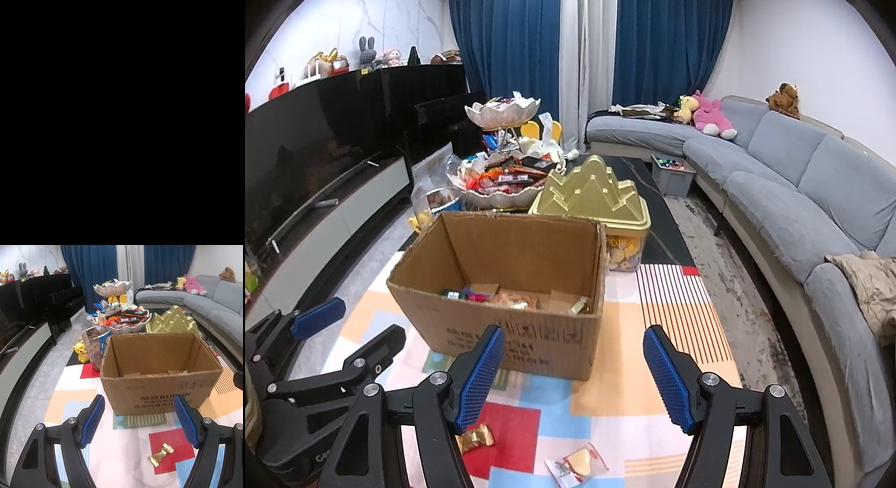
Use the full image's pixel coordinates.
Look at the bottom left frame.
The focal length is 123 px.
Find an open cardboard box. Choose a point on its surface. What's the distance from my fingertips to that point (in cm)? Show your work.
Where the fingertips would meet: pixel (139, 396), depth ≈ 13.1 cm
Open cardboard box: pixel (157, 386), depth ≈ 20.8 cm
Ahead = object depth - fingertip depth = 20.8 - 13.1 = 7.7 cm
Right of the fingertips ≈ 3.0 cm
Down from the fingertips ≈ 0.3 cm
Distance = √(ahead² + right² + down²) = √(7.7² + 3.0² + 0.3²) = 8.3 cm
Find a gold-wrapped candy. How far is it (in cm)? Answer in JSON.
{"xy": [161, 454], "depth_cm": 20.5}
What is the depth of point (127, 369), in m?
0.38
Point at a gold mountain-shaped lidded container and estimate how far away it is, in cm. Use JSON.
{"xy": [170, 322], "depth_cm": 38.7}
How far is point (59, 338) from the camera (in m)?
1.63
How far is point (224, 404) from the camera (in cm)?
28.9
